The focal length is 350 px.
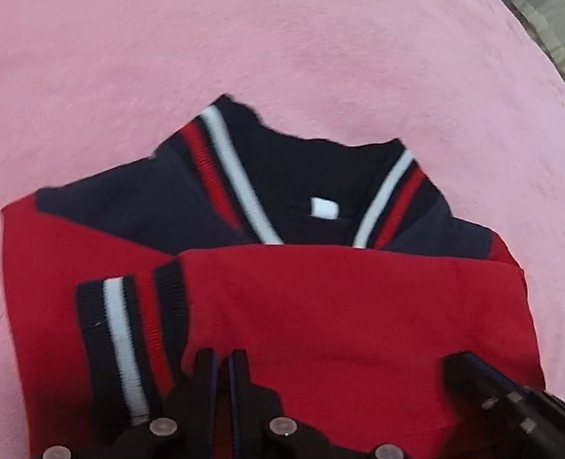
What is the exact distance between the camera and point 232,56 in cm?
21.9

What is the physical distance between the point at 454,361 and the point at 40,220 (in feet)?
0.69

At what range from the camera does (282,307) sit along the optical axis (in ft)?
0.45

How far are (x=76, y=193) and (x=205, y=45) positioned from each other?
142mm

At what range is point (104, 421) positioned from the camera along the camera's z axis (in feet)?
0.35

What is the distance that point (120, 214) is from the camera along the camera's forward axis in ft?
0.47

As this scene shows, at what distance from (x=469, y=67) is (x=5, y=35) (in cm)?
49.4

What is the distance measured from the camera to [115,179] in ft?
0.49

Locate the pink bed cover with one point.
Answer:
[175,19]

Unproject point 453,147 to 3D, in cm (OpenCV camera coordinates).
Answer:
(14.9, -7.3, 26.9)

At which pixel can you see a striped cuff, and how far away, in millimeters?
[122, 334], 120 millimeters

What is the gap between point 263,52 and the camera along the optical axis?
231 mm

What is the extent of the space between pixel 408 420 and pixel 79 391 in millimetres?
145

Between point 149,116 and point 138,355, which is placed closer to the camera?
point 138,355

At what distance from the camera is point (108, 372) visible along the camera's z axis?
114mm

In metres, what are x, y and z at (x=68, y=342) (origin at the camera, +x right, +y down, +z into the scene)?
(-0.085, 0.044, 0.114)

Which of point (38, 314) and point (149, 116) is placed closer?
point (38, 314)

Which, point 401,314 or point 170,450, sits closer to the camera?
point 170,450

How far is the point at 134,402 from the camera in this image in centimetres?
11.2
